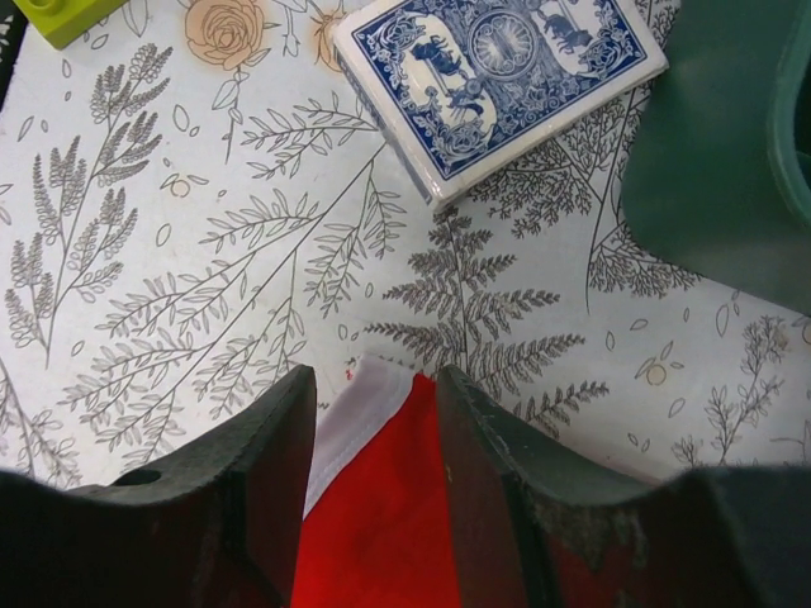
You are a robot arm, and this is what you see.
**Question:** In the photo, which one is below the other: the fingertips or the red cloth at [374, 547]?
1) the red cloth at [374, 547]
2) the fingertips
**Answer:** 1

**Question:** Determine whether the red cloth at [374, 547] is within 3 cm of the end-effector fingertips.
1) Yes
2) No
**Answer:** 2

